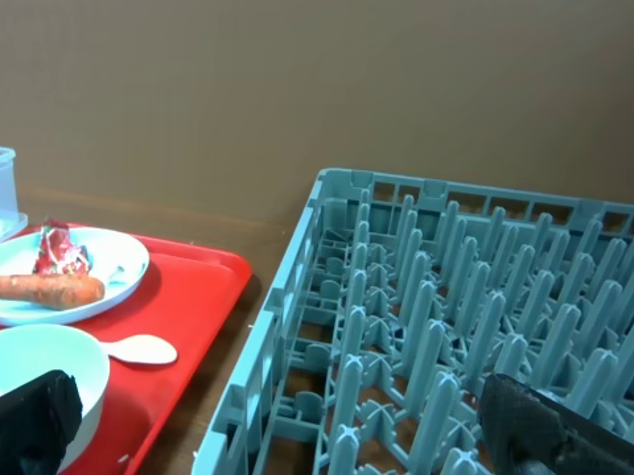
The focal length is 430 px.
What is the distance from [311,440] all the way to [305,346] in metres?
0.090

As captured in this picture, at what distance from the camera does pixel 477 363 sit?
358mm

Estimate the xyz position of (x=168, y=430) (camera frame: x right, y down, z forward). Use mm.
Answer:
(-106, 138, 295)

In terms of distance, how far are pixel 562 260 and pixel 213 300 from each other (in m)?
0.395

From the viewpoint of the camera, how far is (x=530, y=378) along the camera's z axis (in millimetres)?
363

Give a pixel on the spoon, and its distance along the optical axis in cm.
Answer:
[144,350], 35.2 cm

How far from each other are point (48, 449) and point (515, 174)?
586 millimetres

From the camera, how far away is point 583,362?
0.392 meters

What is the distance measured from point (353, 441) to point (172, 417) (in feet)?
0.546

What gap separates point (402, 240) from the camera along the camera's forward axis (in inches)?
19.79

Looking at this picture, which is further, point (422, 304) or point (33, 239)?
point (33, 239)

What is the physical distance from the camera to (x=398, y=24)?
20.03 inches

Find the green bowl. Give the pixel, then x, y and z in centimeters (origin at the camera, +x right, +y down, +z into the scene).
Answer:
(4, 376), at (-22.8, 10.2, 29.1)

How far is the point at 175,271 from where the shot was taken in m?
0.482

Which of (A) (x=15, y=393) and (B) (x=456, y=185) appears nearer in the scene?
(A) (x=15, y=393)

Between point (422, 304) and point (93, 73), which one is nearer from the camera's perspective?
point (422, 304)

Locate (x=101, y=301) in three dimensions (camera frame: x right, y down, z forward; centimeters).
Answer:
(-20.0, 5.9, 37.9)

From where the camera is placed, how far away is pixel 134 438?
11.13 inches

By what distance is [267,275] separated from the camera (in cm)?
50.4
